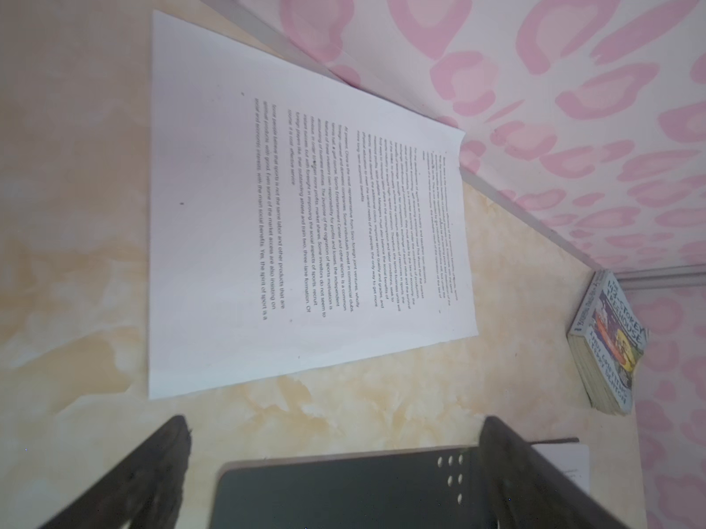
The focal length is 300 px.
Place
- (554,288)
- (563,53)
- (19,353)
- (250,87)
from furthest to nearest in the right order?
(554,288), (563,53), (250,87), (19,353)

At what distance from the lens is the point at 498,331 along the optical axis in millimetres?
349

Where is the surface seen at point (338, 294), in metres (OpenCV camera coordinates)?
(-0.012, 0.021, 0.223)

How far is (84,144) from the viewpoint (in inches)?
5.57

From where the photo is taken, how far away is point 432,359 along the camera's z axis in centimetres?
27.6

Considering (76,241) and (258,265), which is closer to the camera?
(76,241)

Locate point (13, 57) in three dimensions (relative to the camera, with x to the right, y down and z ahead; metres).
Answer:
(-0.162, -0.093, 0.129)

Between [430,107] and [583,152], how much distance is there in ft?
0.609

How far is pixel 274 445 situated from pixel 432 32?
304 millimetres

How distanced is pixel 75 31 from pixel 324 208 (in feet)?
0.541

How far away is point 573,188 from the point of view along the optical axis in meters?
0.414

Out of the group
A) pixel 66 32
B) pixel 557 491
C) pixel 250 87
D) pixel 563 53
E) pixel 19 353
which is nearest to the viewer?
pixel 557 491

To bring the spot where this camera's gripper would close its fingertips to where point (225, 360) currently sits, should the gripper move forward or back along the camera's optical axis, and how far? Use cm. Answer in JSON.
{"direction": "forward", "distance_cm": 7.4}

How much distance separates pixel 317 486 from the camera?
191 millimetres

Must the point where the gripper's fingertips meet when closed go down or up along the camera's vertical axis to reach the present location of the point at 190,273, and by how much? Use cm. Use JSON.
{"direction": "up", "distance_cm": 4.6}

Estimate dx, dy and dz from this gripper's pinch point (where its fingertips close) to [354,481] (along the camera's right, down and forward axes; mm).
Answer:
(8, 91, 114)

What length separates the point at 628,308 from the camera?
56.3 centimetres

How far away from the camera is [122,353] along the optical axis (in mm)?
140

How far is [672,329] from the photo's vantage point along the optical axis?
63.1 cm

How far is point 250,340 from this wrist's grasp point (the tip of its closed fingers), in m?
0.101

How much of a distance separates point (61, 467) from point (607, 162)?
1.714ft

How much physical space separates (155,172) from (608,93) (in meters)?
0.370

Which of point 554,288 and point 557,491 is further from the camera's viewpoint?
point 554,288

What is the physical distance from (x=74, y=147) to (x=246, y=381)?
147mm

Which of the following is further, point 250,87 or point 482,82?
point 482,82

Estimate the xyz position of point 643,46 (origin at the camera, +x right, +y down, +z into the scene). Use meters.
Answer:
(0.220, -0.155, 0.242)

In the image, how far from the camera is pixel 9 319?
0.117 metres
